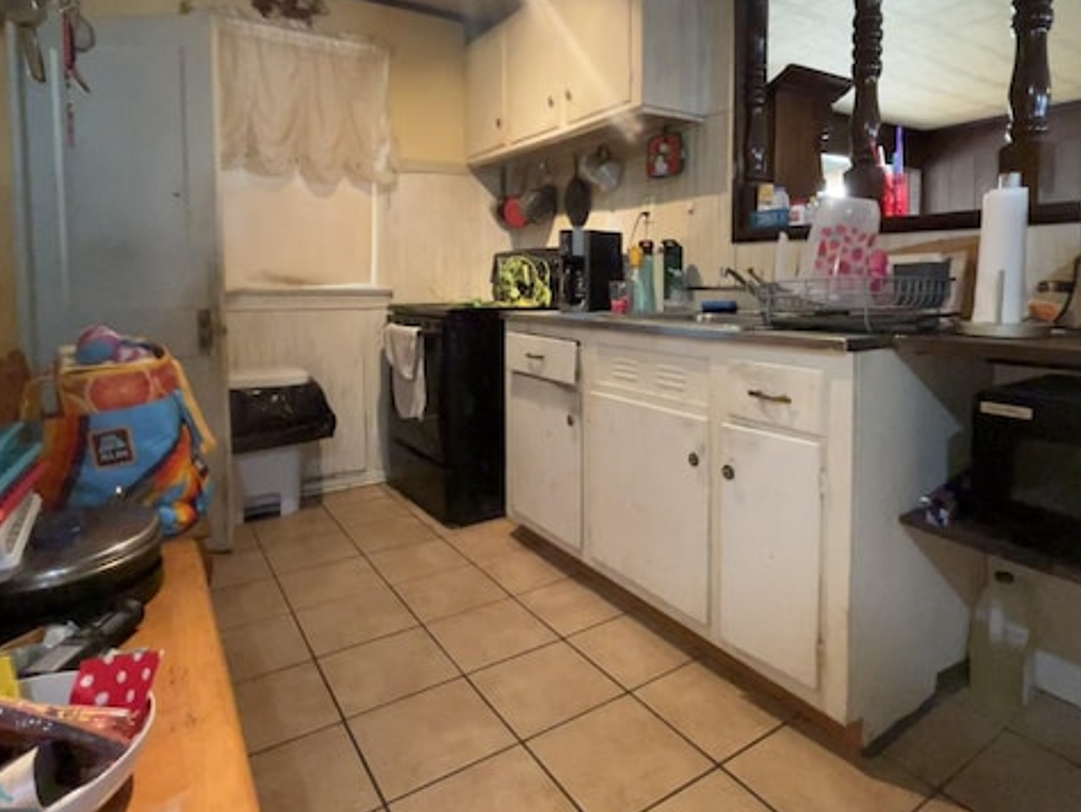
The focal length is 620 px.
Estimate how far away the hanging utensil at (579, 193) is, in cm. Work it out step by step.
Endpoints: (576, 166), (576, 228)
Actual span ≈ 30.8 cm
Apparent span = 228 - 166 = 62 px
Depth = focal length × actual span / apparent span = 620 × 30.8 / 62 = 308.0 cm
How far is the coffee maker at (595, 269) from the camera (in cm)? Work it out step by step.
Endpoints: (591, 229), (591, 311)
Actual span ≈ 34.1 cm
Apparent span = 311 - 229 = 82 px
Depth = focal length × actual span / apparent span = 620 × 34.1 / 82 = 257.8 cm
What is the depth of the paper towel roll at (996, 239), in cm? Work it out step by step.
Endpoints: (1010, 172), (996, 325)
Actual span ≈ 34.4 cm
Apparent span = √((1010 - 996)² + (325 - 172)²) = 154 px
Depth = focal length × actual span / apparent span = 620 × 34.4 / 154 = 138.5 cm
